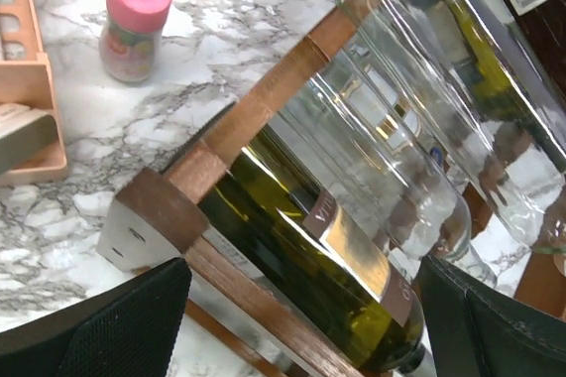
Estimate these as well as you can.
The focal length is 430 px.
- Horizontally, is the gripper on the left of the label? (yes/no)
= Yes.
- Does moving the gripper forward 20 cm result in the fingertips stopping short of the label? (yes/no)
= No.
